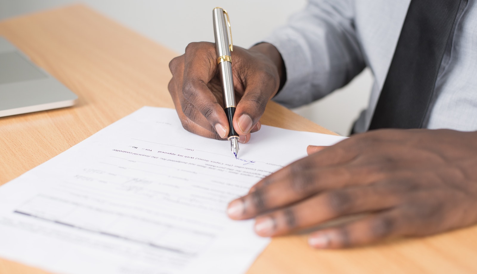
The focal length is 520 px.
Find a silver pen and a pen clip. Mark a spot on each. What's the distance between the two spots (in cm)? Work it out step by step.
Silver pen: at (225, 69), depth ≈ 46.5 cm
Pen clip: at (230, 30), depth ≈ 50.9 cm
Offset in the image plane ≈ 4.3 cm
Depth offset = 50.9 - 46.5 = 4.4 cm
Straight-line distance = √(offset in the image plane² + depth offset²) = √(4.3² + 4.4²) = 6.2 cm
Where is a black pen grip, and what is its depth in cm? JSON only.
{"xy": [230, 118], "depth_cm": 44.1}
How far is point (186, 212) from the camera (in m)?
0.36
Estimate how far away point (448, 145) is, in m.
0.38
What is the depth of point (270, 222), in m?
0.34
